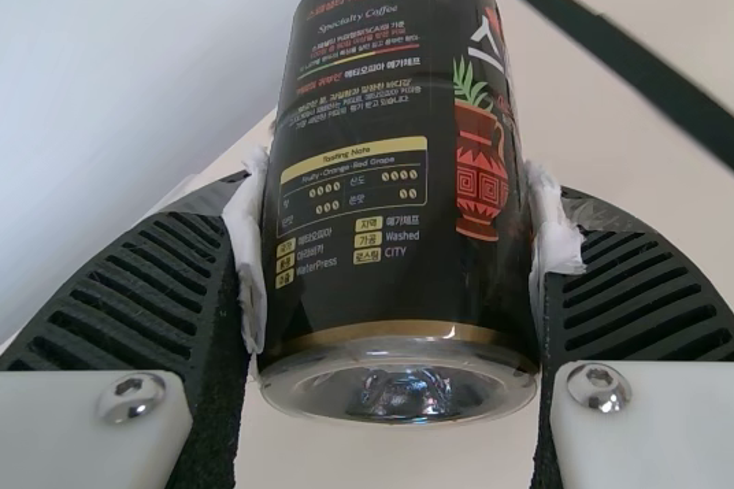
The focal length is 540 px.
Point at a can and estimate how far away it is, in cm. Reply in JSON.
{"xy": [397, 229], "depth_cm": 9.1}
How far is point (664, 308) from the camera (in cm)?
8.0
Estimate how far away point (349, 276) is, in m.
0.09
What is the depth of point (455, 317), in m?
0.09
